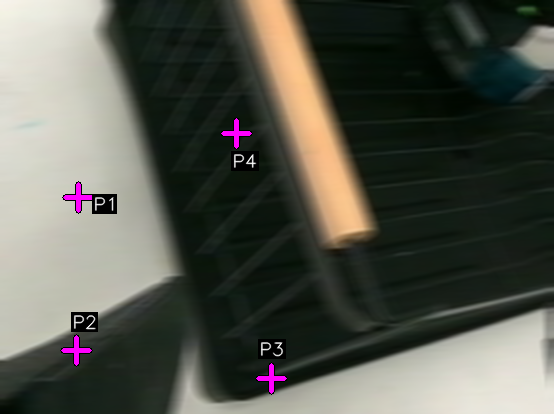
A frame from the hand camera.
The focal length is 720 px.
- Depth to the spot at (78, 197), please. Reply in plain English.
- Maybe 483 millimetres.
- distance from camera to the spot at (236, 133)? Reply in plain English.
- Roughly 517 millimetres.
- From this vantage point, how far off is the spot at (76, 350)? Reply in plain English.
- The spot at (76, 350) sits about 110 millimetres away.
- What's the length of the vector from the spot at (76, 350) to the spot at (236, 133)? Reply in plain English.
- I'd say 413 millimetres.
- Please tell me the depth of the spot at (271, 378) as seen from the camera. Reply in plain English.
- Approximately 450 millimetres.
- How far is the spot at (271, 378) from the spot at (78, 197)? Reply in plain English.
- They're about 168 millimetres apart.
